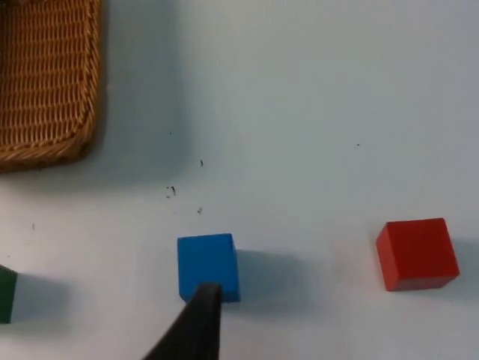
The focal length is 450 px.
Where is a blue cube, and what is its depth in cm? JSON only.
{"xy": [206, 256], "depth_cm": 39.0}
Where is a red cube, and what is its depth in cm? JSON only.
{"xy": [415, 247], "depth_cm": 37.6}
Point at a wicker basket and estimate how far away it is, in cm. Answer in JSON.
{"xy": [49, 37], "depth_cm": 57.1}
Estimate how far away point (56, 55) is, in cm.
55.7
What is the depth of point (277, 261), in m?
0.434
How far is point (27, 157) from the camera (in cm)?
43.4
